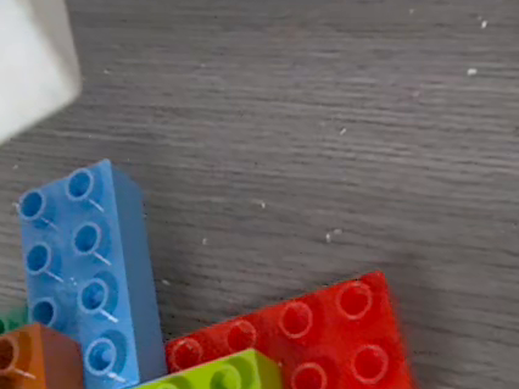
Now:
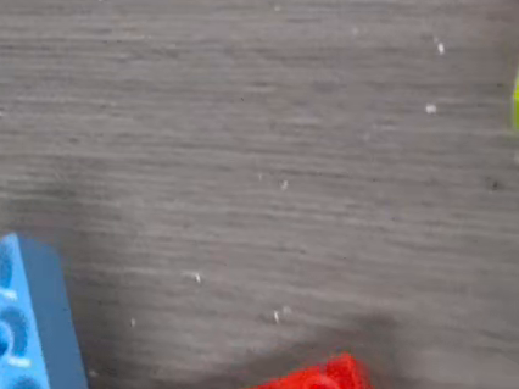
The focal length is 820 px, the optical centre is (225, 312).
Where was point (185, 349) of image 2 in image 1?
[247, 263]
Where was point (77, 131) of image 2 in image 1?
[171, 87]
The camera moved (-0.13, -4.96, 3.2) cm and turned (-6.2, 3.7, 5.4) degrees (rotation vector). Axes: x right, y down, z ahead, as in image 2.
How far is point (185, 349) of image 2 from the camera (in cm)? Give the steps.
In image 1: (247, 263)
Lens distortion: small
Corrected for the turn = (247, 263) rotated by (6.2, -3.7, -5.4) degrees = (185, 174)
Parallax in y = 174 - 349 = -175 px
Pixels from centre = 174 - 312 = -138 px
Depth = (focal length * move down - pixels from centre * move ahead) / parallax = (820 * (-4.96) - (-138) * 3.2) / (-175) = (-4067.2 - (-441.6)) / (-175) = -3625.6 / (-175) = 20.7 cm
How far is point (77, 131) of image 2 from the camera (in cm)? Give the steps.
In image 1: (171, 87)
Lens distortion: small, but non-square pixels can throw off triangulation
Estimated depth ~ 23.6 cm
